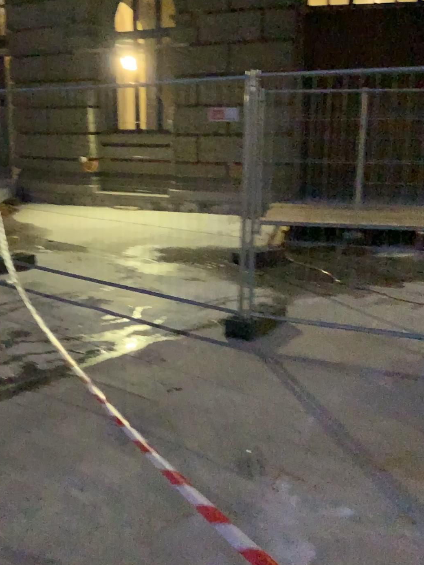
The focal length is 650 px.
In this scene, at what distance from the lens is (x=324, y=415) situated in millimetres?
3648

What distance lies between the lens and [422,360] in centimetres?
447

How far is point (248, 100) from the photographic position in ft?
15.2

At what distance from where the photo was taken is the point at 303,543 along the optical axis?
250 cm

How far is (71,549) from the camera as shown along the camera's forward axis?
2.42 m

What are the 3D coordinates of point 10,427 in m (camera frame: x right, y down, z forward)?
(-1.05, 0.76, 3.40)

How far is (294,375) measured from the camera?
4.22 metres

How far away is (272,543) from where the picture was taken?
98.1 inches

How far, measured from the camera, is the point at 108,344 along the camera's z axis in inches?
188

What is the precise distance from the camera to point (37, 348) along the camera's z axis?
462 centimetres

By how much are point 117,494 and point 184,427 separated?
2.37 feet

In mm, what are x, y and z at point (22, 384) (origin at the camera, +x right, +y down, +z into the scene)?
(-1158, 625, 3962)

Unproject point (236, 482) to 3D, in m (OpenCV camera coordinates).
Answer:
(0.11, 0.89, 2.93)

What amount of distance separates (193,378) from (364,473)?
1410mm
